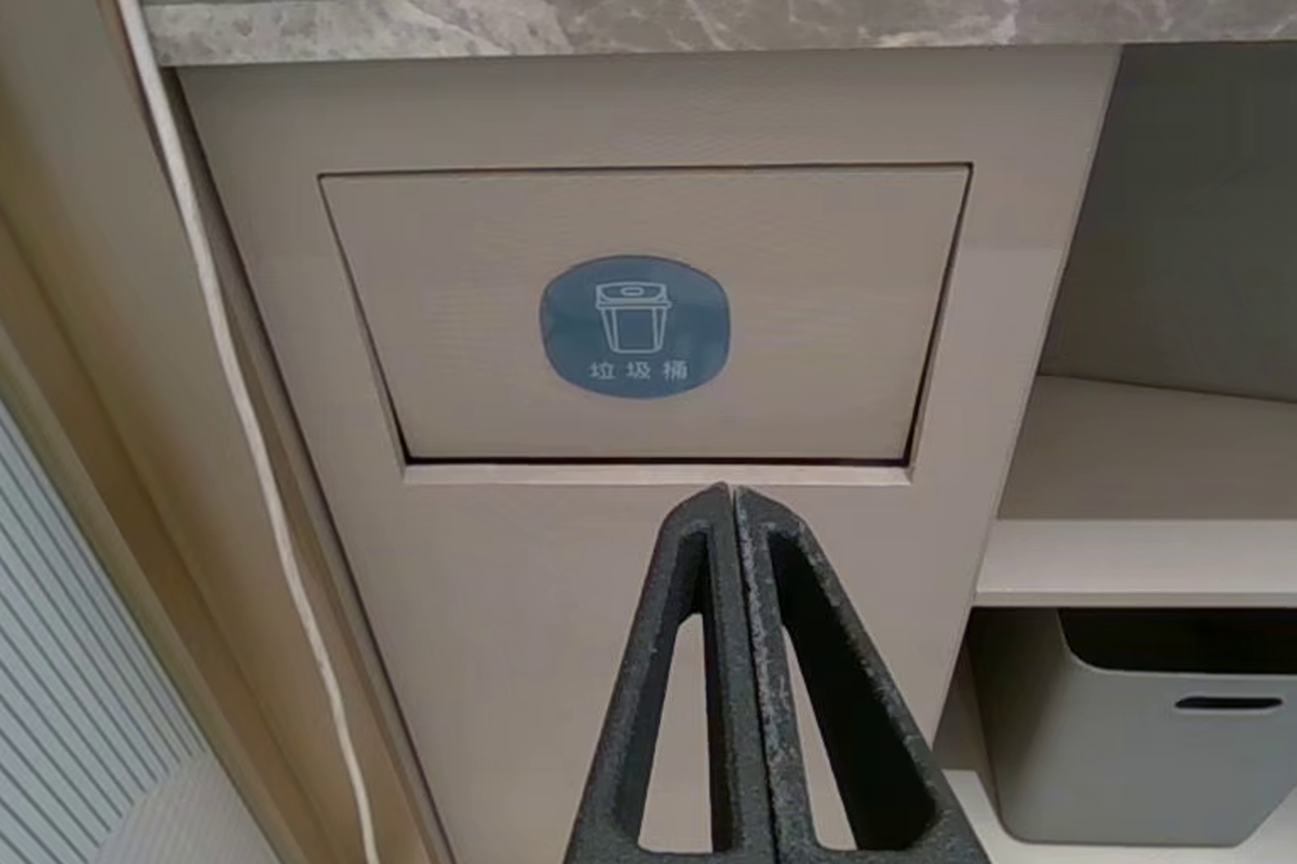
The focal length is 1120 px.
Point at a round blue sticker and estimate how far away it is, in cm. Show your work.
Position in the image: (632, 312)
Opposite edges: (540, 326), (728, 326)
Span in the image = 728 - 540 = 188 px
Real span ≈ 9.8 cm
Distance = focal length × real span / span in the image = 1120 × 9.8 / 188 = 58.4 cm
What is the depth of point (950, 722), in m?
1.123
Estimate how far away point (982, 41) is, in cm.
41.9
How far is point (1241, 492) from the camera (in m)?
0.795
